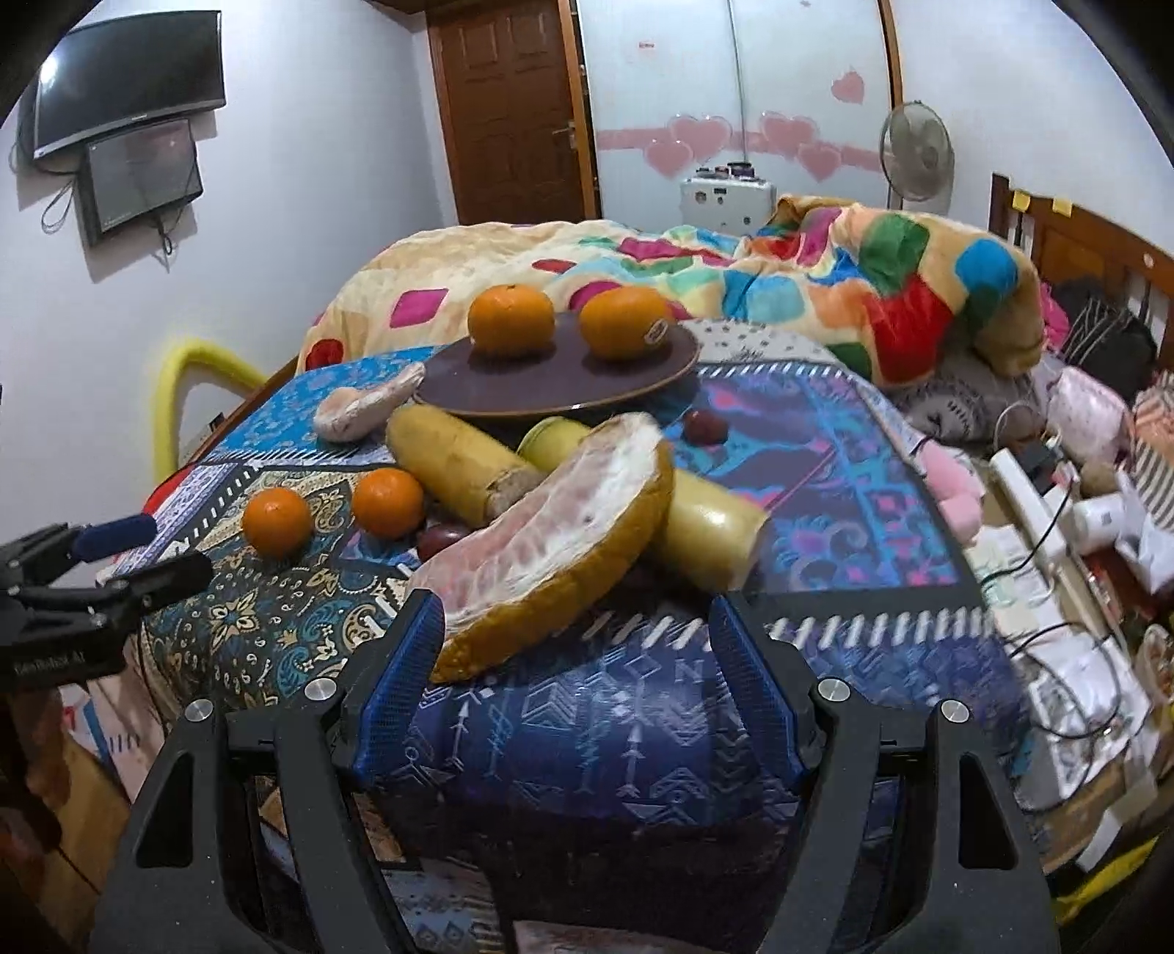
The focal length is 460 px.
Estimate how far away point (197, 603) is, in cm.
16.4
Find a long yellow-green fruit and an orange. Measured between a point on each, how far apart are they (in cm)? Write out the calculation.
Long yellow-green fruit: at (475, 475), depth ≈ 17.1 cm
Orange: at (511, 319), depth ≈ 30.1 cm
Offset in the image plane ≈ 11.3 cm
Depth offset = 30.1 - 17.1 = 13.0 cm
Straight-line distance = √(offset in the image plane² + depth offset²) = √(11.3² + 13.0²) = 17.2 cm
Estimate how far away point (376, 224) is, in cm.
179.6
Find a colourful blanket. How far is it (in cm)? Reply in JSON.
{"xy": [870, 282], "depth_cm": 53.5}
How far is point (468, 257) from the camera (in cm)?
75.5
